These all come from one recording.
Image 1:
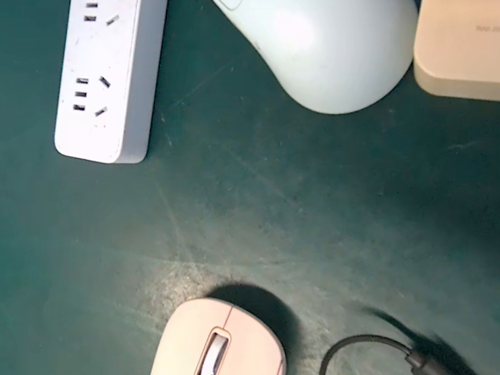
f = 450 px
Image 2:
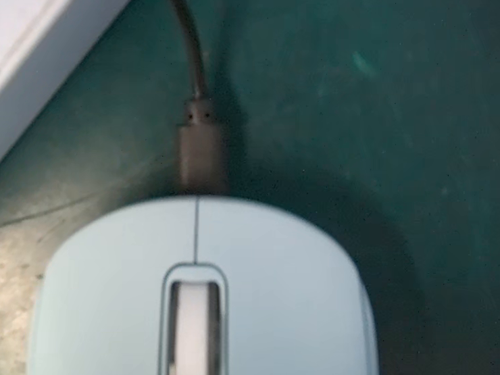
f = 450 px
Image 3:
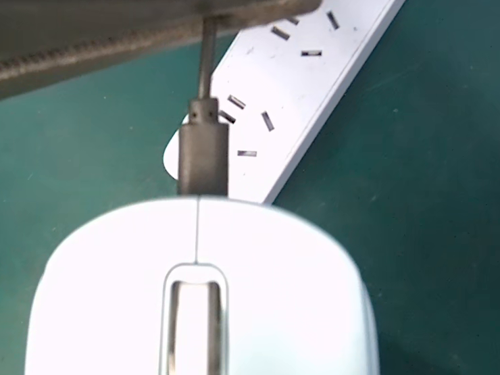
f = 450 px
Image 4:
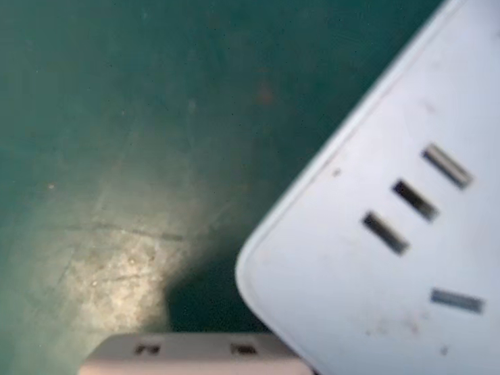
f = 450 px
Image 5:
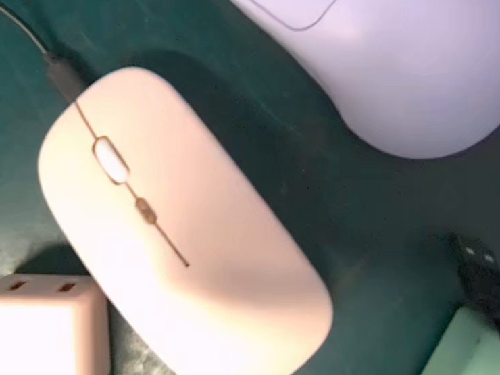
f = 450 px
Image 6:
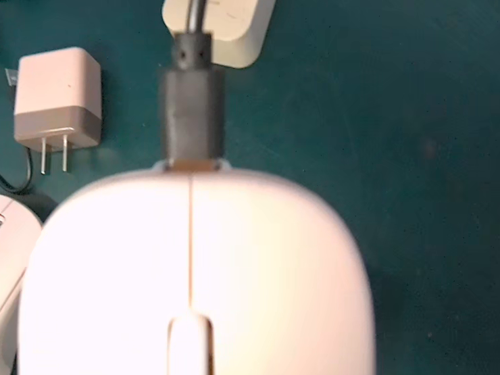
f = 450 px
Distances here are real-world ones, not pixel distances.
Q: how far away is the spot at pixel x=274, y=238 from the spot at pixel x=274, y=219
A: ~0.1 in
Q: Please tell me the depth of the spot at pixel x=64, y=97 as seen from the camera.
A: ~8.8 in
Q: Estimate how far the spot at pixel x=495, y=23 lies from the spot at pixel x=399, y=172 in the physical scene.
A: ~3.0 in
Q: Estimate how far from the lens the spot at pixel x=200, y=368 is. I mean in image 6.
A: ~2.8 in
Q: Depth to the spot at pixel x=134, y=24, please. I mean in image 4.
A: ~4.1 in
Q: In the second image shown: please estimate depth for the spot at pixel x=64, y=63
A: ~3.1 in
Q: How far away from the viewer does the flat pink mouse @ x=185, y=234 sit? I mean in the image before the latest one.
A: ~5.4 in
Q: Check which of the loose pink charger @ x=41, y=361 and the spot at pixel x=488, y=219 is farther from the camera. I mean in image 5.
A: the spot at pixel x=488, y=219
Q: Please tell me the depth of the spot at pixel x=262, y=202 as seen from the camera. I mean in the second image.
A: ~3.7 in
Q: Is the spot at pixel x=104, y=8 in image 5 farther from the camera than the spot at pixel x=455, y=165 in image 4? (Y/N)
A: Y
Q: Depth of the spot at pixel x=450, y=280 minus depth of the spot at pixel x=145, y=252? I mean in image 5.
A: ~1.1 in
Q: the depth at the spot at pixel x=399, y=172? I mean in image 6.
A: ~8.7 in
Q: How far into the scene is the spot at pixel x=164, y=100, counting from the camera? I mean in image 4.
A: ~4.1 in
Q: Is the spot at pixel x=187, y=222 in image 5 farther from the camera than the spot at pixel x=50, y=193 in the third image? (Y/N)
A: N
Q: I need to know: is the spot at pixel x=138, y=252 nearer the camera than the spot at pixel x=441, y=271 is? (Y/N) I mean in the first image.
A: N
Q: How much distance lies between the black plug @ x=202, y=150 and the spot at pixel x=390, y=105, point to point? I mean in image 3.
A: ~4.9 in
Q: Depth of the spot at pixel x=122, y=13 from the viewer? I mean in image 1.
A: ~8.5 in
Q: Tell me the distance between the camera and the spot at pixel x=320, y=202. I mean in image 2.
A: ~3.7 in
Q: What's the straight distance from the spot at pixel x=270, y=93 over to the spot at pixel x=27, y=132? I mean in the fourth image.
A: ~2.4 in
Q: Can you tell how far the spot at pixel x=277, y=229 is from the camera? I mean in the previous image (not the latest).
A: ~5.5 in
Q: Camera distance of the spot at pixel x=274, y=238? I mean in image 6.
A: ~3.0 in
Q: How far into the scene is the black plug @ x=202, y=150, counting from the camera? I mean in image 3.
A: ~3.5 in
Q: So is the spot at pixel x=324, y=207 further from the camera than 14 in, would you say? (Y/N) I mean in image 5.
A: N
